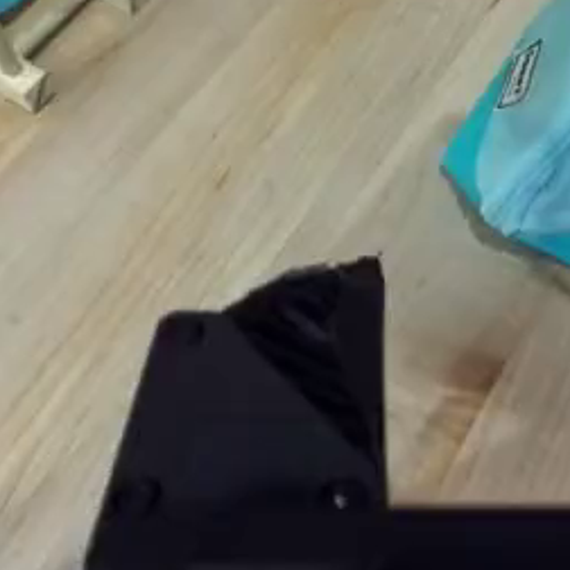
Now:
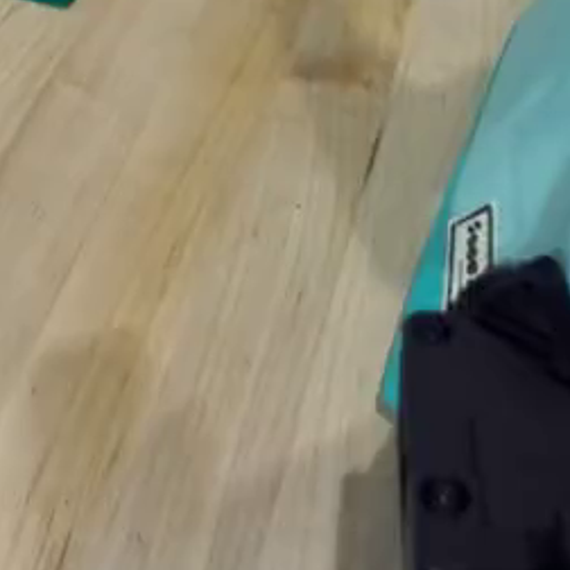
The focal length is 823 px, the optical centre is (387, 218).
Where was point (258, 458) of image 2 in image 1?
[358, 163]
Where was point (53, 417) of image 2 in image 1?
[235, 98]
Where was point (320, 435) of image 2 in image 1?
[402, 163]
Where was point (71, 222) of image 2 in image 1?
out of view
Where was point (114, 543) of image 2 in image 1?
[254, 183]
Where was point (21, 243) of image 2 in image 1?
out of view
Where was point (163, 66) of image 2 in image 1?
out of view
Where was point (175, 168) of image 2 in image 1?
out of view
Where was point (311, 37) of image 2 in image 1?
out of view
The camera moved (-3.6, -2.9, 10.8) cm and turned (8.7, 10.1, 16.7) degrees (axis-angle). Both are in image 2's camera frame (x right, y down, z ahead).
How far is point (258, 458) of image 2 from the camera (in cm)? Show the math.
Match in image 1: (358, 163)
Lens distortion: small
Corrected for the turn = (358, 163) rotated by (-8.7, -10.1, -16.7) degrees = (215, 319)
Disparity in y = 319 - 458 = -139 px
Pixels from centre = 319 - 218 = 101 px
Depth = (focal length * move down - pixels from centre * move ahead) / disparity = (823 * (-2.9) - 101 * 10.8) / (-139) = (-2386.7 - 1090.8) / (-139) = -3477.5 / (-139) = 25.0 cm
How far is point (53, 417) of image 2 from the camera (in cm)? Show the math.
Match in image 1: (235, 98)
Lens distortion: small
Corrected for the turn = (235, 98) rotated by (-8.7, -10.1, -16.7) degrees = (70, 292)
Disparity in y = 292 - 417 = -125 px
Pixels from centre = 292 - 218 = 74 px
Depth = (focal length * move down - pixels from centre * move ahead) / disparity = (823 * (-2.9) - 74 * 10.8) / (-125) = (-2386.7 - 799.2) / (-125) = -3185.9 / (-125) = 25.5 cm
